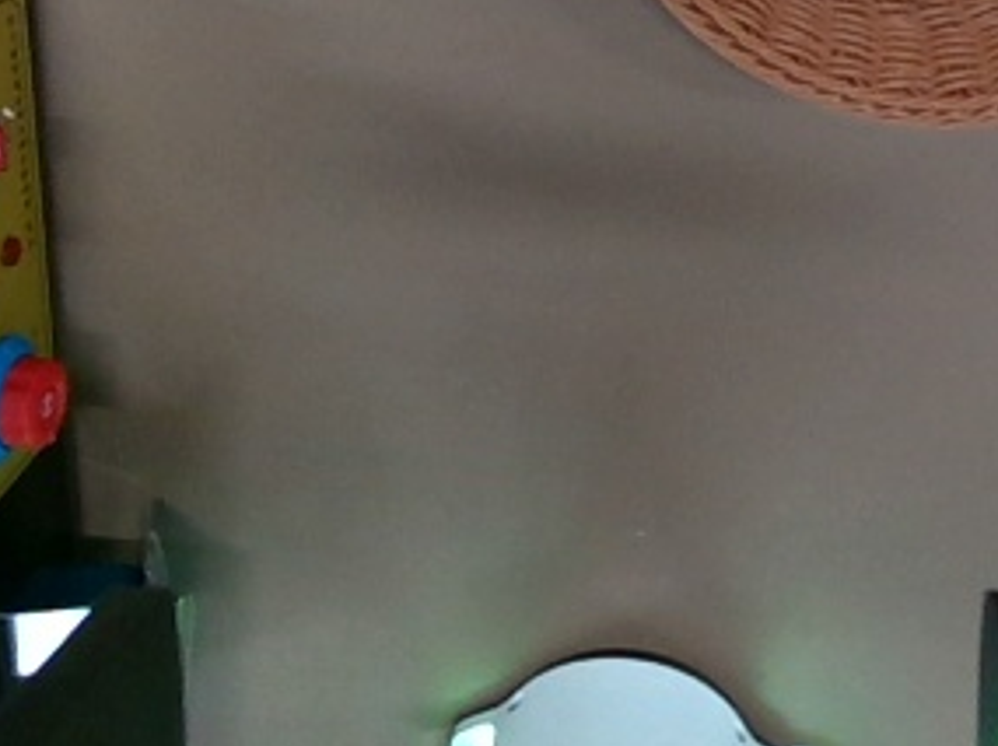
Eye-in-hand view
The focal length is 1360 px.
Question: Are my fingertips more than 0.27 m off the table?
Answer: Yep

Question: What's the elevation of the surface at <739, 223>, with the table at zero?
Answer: 0.00 m

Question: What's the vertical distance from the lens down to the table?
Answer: 0.57 m

